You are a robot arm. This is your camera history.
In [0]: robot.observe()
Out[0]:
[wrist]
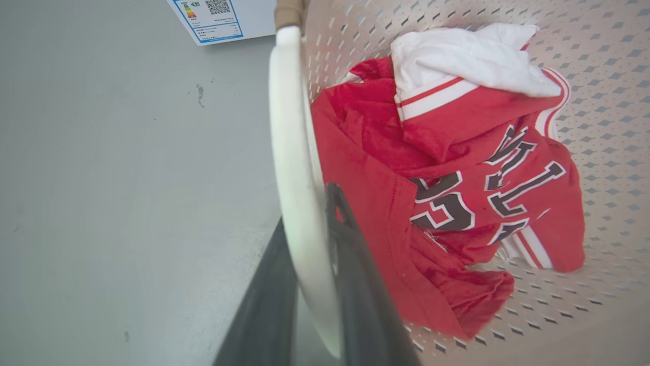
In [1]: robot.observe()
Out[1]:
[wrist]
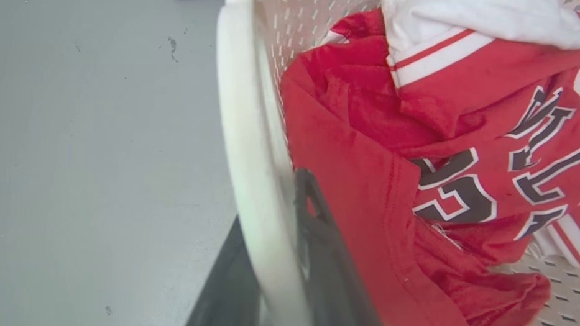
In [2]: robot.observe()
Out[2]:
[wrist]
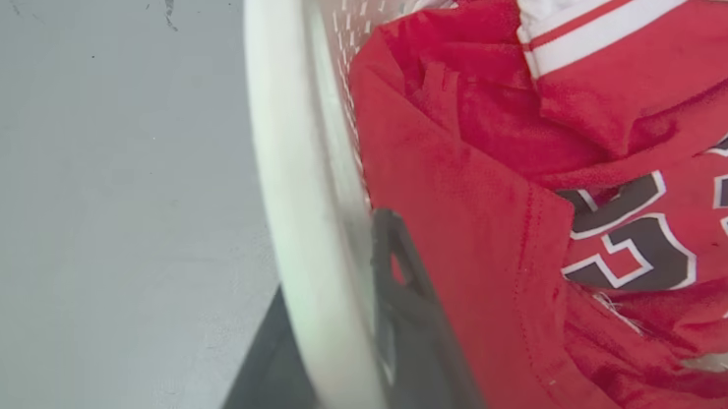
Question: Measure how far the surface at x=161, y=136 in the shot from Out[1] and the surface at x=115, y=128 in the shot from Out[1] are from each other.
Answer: approx 4.7cm

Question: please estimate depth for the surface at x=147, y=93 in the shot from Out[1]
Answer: Maybe 29.7cm.

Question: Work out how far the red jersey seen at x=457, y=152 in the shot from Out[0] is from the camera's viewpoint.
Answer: It's 19.5cm away.

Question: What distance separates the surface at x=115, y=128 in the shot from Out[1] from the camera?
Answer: I'd say 29.8cm.

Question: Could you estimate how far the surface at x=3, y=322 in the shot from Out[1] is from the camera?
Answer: 30.0cm or so.

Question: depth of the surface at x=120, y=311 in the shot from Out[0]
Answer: That's 21.6cm.

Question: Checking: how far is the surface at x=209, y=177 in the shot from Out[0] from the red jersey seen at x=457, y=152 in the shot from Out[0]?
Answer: About 21.6cm.

